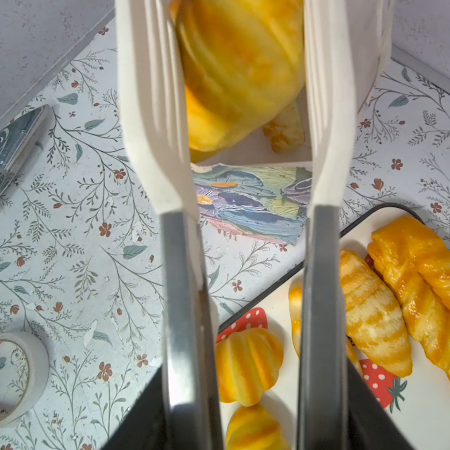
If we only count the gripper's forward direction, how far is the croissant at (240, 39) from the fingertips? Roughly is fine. 5 centimeters.
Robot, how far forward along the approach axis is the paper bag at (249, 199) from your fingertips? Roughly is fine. 13 centimeters.
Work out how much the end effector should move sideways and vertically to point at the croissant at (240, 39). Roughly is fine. Left: 1 centimeter and up: 9 centimeters.
